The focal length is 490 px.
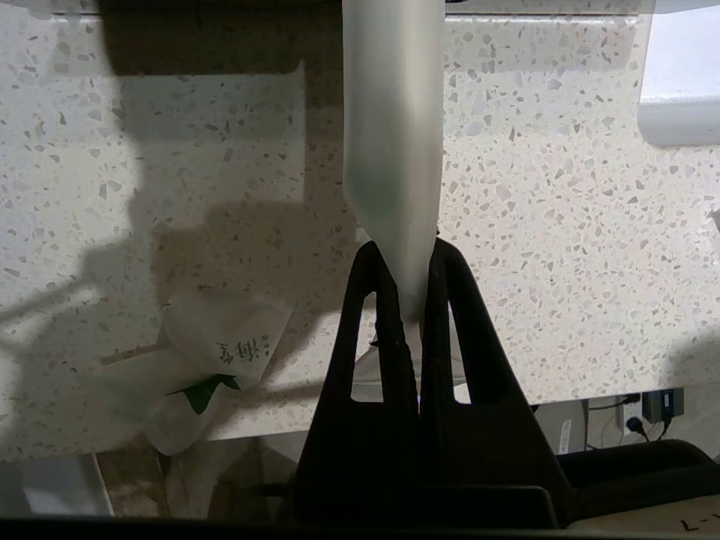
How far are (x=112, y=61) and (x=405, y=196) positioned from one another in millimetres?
135

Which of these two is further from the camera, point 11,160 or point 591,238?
point 591,238

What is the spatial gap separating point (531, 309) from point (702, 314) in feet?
0.306

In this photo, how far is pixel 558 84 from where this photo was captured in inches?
7.80

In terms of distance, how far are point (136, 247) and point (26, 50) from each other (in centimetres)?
7.8

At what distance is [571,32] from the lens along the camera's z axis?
0.632 ft

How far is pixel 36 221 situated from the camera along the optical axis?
0.195m

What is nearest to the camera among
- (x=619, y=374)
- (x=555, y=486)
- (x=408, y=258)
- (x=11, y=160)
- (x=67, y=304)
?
(x=555, y=486)

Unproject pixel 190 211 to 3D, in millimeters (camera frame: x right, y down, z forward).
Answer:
(-69, -24, 200)

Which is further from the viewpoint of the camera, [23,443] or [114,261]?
[23,443]

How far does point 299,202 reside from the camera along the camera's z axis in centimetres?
20.3

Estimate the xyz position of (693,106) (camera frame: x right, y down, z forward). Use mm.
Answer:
(143, -70, 206)

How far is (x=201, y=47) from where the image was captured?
0.180 meters

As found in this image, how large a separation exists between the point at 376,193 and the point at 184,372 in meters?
0.120

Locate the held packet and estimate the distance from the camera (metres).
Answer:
(394, 135), 0.109 metres

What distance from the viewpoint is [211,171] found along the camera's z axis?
0.195 meters

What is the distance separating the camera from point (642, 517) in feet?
1.115

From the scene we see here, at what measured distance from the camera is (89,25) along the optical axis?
0.174 m
